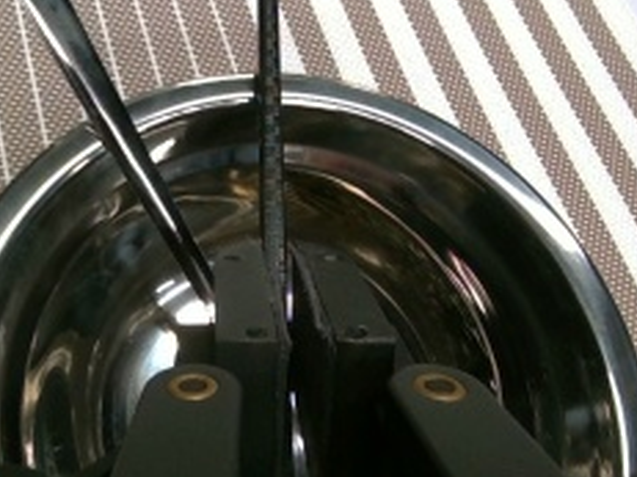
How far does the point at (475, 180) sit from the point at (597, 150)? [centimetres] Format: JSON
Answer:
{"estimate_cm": 10.3}
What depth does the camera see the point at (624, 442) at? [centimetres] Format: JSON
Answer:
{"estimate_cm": 12.2}
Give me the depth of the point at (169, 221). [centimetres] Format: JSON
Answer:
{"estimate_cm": 12.5}
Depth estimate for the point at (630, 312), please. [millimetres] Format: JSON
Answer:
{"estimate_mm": 199}
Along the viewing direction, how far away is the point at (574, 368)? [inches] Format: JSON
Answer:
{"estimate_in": 5.2}
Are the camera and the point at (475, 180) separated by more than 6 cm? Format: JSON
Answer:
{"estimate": true}
